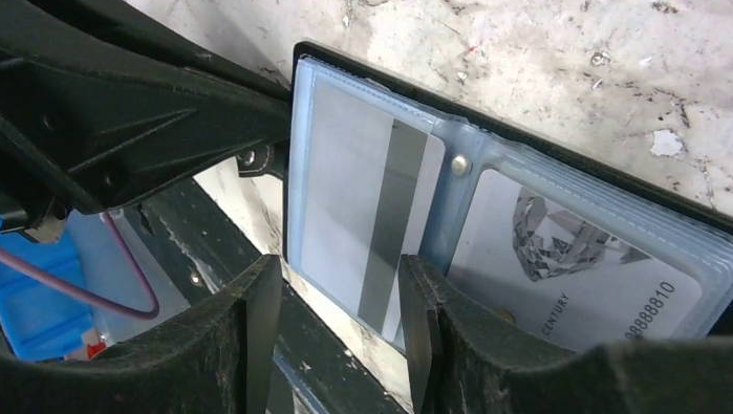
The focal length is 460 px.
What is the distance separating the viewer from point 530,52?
110 mm

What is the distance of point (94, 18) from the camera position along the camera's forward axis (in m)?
0.147

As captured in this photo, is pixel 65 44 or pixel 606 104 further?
pixel 65 44

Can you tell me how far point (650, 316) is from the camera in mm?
98

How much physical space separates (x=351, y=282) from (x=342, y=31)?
92 millimetres

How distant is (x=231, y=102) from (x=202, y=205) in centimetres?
14.2

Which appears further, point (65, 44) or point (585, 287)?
point (65, 44)

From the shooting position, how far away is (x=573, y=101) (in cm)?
10.7

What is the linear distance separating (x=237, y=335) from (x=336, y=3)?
0.111 metres

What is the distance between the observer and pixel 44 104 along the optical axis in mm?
142

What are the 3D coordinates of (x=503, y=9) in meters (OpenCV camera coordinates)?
(0.034, -0.048, 0.111)

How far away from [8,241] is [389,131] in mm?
649

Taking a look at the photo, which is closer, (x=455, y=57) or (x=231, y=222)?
(x=455, y=57)

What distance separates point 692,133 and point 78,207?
7.39 inches

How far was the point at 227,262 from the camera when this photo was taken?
28.4 centimetres

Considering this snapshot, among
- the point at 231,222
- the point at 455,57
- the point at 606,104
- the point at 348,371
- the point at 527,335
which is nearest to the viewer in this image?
the point at 527,335

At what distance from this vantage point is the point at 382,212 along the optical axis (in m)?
0.152

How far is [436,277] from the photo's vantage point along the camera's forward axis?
0.384ft

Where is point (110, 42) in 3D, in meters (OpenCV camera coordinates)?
(-0.086, -0.056, 0.151)

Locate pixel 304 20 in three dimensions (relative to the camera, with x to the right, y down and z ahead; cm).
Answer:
(-2.2, -6.7, 16.2)

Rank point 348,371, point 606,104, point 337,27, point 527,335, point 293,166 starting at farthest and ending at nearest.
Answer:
point 348,371 > point 293,166 > point 337,27 > point 606,104 > point 527,335

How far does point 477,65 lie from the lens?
12.1cm

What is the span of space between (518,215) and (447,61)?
0.047 m
